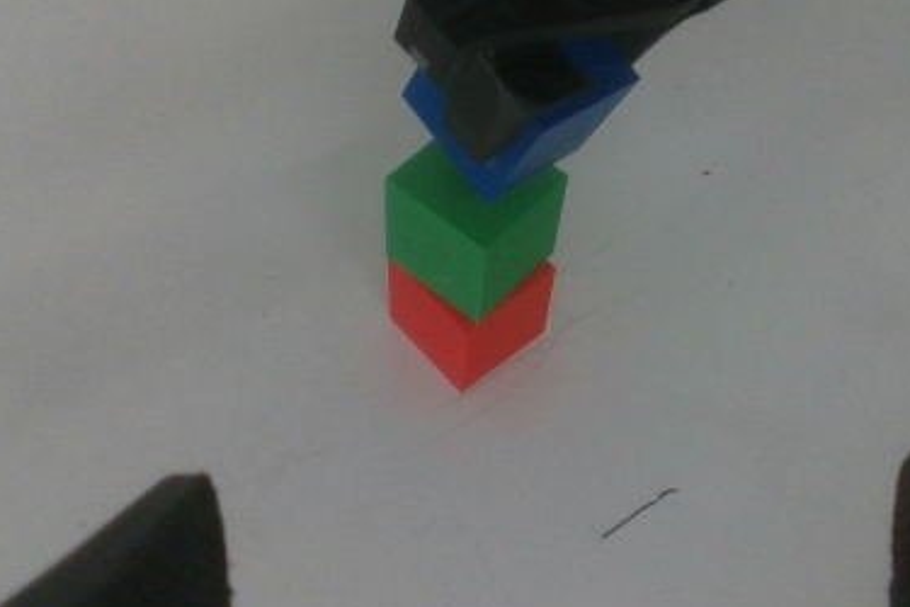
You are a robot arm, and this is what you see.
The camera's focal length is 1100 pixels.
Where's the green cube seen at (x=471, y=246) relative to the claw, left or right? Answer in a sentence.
To center on the green cube seen at (x=471, y=246), the arm must translate left.

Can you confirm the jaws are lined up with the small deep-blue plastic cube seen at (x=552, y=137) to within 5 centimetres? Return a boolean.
True

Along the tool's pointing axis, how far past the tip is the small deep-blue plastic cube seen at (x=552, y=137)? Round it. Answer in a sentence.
For the fingertips to be even with the small deep-blue plastic cube seen at (x=552, y=137), the arm must advance 24 centimetres.

